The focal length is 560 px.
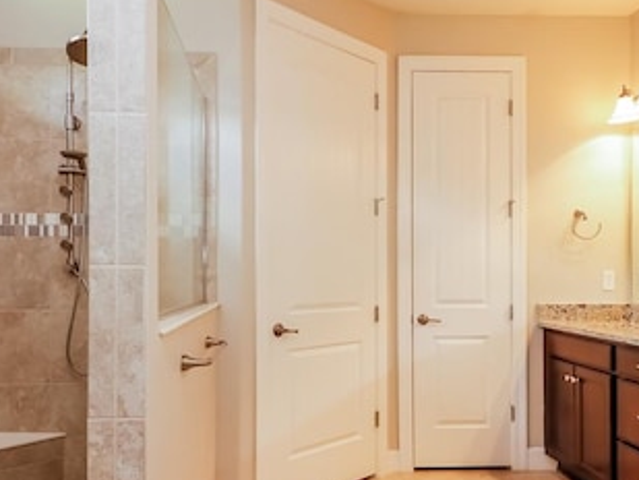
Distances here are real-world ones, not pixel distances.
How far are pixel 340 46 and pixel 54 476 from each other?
2492mm

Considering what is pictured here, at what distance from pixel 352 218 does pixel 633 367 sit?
1.53 metres

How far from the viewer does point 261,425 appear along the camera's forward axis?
2.58m

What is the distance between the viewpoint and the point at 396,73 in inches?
135

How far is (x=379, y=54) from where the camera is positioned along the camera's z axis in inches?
131

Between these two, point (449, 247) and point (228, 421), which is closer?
point (228, 421)

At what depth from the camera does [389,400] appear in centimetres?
323

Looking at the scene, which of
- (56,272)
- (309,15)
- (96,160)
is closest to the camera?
(96,160)

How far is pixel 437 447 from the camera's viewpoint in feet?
10.6

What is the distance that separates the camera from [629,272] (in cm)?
334

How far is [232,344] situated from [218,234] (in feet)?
1.65

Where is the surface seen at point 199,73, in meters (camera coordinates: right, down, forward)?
(-0.54, -0.73, 2.57)

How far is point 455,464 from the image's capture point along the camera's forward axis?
10.5 ft

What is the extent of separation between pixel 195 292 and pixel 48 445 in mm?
855

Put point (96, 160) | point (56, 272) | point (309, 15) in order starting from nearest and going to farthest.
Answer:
1. point (96, 160)
2. point (56, 272)
3. point (309, 15)

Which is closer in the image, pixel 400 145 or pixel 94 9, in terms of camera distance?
pixel 94 9

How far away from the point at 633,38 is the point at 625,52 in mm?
85

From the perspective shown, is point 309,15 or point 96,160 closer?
point 96,160

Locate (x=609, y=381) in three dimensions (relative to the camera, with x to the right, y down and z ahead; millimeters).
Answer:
(1382, 686, 2637)

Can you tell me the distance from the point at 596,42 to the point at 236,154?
237 cm

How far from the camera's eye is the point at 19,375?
231 cm

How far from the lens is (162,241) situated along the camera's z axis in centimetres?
157

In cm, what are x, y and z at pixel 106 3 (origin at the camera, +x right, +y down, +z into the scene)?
(-45, -49, 122)
